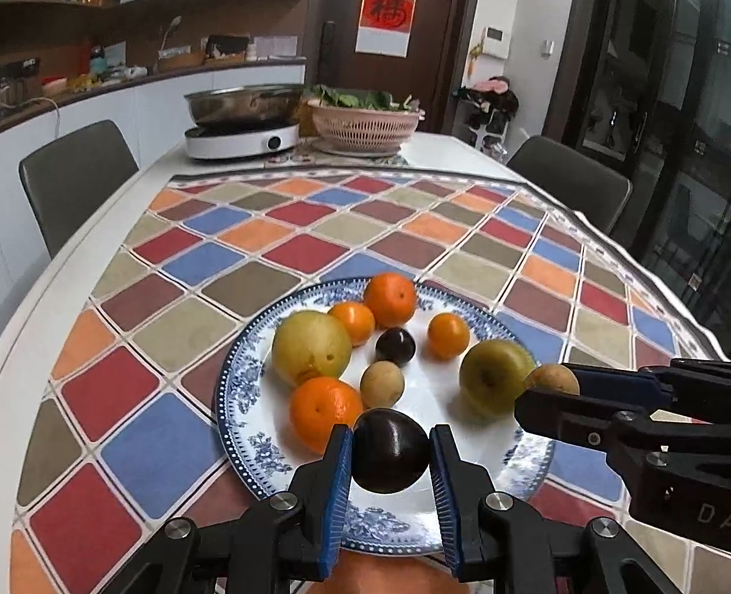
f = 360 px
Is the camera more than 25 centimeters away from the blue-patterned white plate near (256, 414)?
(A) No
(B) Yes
(A)
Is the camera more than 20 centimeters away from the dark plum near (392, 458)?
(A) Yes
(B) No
(B)
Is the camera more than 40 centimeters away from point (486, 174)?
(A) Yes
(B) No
(A)
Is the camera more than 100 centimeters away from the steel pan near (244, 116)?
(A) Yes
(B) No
(B)
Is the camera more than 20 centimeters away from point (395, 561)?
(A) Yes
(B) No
(B)
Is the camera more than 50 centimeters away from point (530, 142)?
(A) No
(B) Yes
(B)
